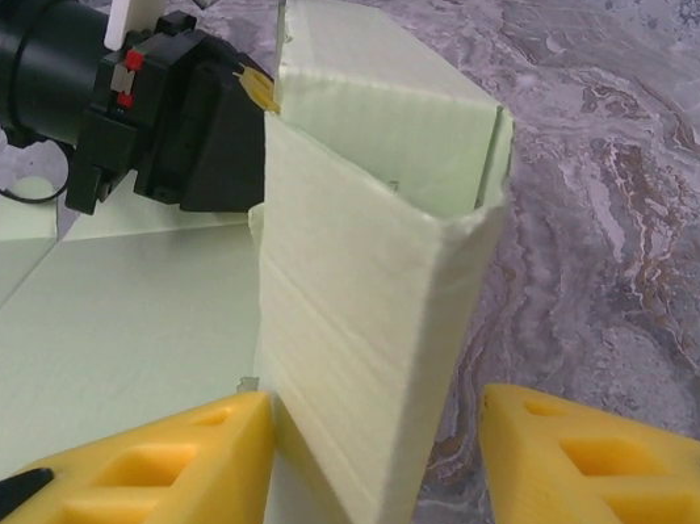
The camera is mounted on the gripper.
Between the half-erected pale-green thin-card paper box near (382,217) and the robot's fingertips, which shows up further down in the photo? the robot's fingertips
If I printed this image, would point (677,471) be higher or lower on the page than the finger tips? lower
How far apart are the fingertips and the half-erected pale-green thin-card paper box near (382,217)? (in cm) 4.8
